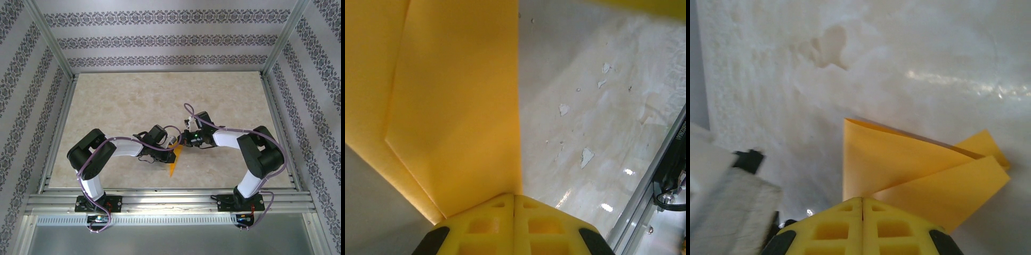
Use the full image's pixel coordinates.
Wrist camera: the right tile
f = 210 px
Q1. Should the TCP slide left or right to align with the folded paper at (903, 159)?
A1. right

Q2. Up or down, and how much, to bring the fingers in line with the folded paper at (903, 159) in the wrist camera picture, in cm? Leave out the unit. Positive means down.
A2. -1.4

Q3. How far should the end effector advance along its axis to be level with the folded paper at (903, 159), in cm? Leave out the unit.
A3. 1.8

